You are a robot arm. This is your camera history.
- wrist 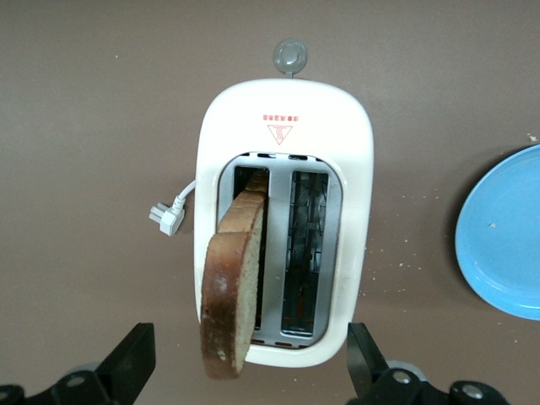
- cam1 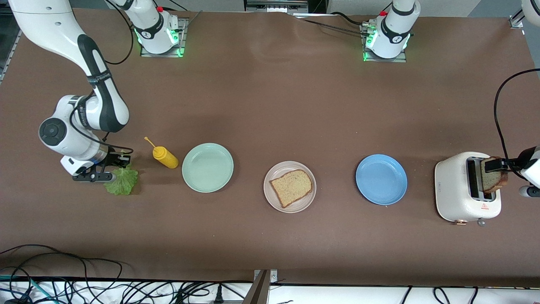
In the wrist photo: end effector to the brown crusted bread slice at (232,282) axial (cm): 0.6
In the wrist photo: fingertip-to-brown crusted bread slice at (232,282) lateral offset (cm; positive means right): -1.1
